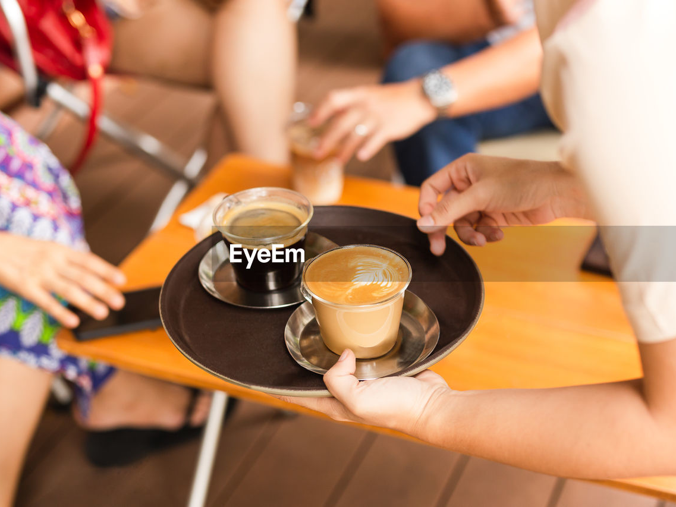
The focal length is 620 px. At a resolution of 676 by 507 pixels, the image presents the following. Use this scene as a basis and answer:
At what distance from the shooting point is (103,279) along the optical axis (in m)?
0.95

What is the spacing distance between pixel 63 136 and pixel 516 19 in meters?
1.64

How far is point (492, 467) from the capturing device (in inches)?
49.5

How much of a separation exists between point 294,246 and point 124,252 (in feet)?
4.46

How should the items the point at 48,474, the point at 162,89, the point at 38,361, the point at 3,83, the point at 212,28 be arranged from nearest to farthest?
the point at 38,361 < the point at 48,474 < the point at 212,28 < the point at 3,83 < the point at 162,89

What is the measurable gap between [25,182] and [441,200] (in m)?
0.79

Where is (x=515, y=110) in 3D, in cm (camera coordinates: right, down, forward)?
(40, -32, 142)

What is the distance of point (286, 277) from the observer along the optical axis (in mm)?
608

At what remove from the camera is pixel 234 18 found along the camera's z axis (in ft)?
4.90

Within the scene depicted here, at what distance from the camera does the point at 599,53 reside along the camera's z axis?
14.6 inches

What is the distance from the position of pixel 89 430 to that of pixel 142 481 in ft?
0.56

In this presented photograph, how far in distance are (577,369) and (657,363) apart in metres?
0.40

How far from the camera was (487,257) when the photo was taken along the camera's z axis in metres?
1.01

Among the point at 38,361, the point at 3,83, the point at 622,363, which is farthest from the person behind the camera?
the point at 3,83

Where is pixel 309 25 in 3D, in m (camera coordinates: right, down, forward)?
(-0.14, -1.11, 3.03)

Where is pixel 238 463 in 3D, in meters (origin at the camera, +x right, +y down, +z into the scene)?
(-0.21, 0.43, 1.29)

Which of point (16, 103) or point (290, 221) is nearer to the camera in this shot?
point (290, 221)

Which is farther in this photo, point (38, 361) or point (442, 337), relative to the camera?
point (38, 361)

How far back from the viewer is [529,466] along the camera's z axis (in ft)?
1.78

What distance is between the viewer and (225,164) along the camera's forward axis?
50.2 inches

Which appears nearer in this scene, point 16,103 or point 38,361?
point 38,361

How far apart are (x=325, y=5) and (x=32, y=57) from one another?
80.5 inches

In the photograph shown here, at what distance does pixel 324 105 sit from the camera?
1.14 meters
